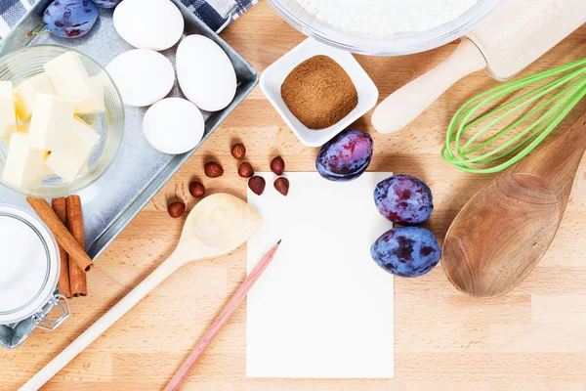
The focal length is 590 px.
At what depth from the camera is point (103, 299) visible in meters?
0.67

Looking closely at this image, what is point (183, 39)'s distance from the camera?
61 centimetres

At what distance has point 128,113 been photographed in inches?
24.3

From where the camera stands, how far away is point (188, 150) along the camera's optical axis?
0.60 metres

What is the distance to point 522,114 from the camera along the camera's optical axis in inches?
26.6

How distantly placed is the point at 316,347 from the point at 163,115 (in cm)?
32

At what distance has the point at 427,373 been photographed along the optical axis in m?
0.69

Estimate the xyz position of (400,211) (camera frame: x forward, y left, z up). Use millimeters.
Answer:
(634, -116, -17)

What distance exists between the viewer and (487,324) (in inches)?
27.2

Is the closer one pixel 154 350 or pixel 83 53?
pixel 83 53

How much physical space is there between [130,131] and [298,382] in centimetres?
34

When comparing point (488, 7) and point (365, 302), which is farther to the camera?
point (365, 302)

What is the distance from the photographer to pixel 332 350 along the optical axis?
69 centimetres

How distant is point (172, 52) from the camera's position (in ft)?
2.03

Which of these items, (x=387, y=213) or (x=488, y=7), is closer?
(x=488, y=7)

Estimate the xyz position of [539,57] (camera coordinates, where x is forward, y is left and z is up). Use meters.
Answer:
(0.64, -0.27, 0.15)

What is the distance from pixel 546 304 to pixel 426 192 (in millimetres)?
208

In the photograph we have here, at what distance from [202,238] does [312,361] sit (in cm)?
19

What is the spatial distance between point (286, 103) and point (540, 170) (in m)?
0.29

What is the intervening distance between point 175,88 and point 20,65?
0.15 metres

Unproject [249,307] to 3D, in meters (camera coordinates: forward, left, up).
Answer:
(0.68, 0.05, -0.13)
